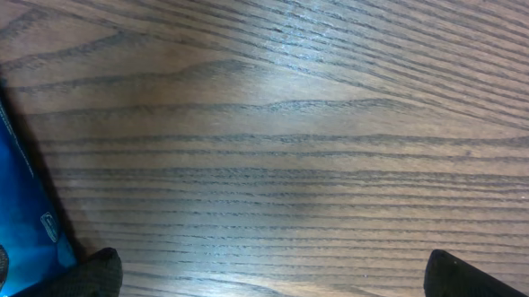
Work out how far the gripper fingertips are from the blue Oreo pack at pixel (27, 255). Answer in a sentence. I estimate 4.2 inches.
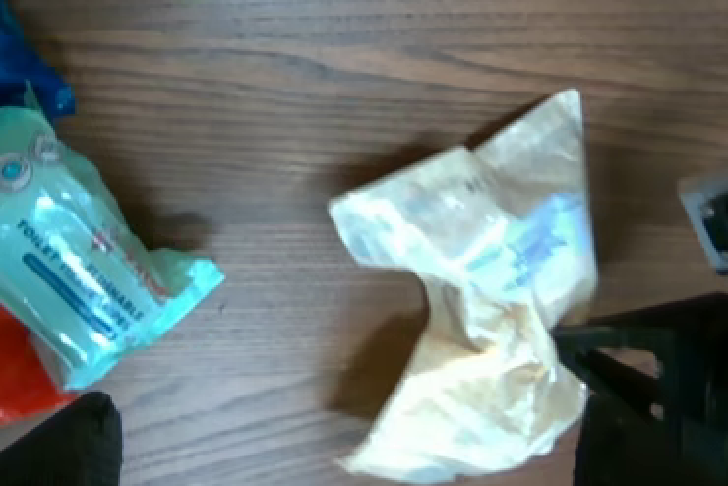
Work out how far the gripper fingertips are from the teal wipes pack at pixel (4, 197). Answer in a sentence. I estimate 6.7 inches.
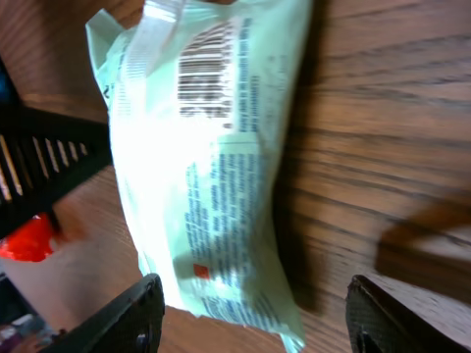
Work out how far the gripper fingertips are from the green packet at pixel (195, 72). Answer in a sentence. I estimate 2.6 inches.
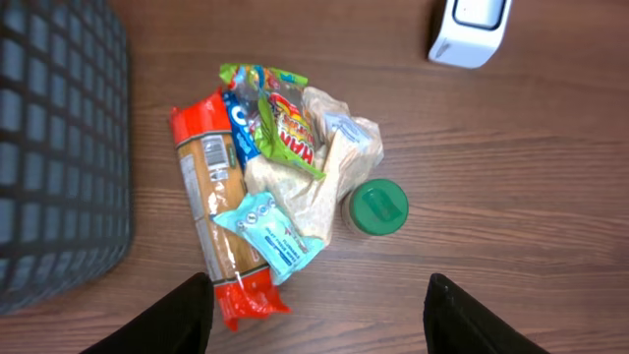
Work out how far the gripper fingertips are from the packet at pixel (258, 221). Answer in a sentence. I estimate 11.1 inches.
